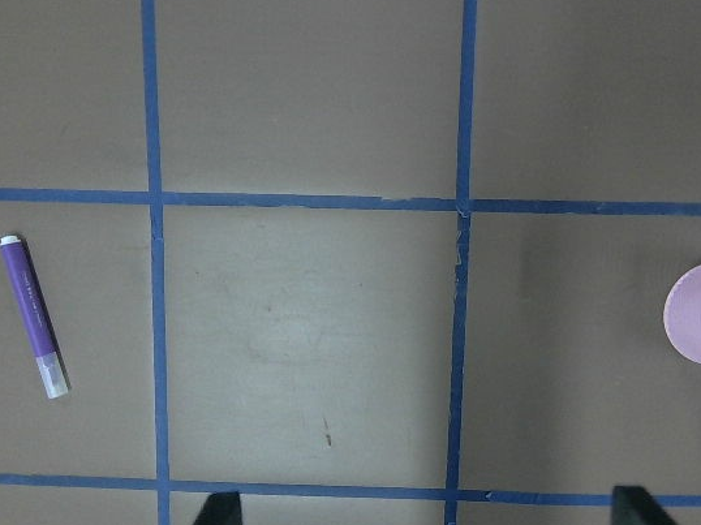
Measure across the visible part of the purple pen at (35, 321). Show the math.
Physical size ≈ 13.3 cm
Endpoints: (9, 236), (59, 395)
Size in the image = √((59 − 9)² + (395 − 236)²) = 167 px
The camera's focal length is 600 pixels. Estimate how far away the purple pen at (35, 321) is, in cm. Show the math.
Distance from the camera = focal length × physical size / size in the image = 600 × 13.3 / 167 = 47.8 cm
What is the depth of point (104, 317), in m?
0.49
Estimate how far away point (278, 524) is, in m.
0.51
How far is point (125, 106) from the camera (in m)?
0.46
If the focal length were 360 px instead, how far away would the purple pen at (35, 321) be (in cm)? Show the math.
Distance from the camera = focal length × physical size / size in the image = 360 × 13.3 / 167 = 28.7 cm
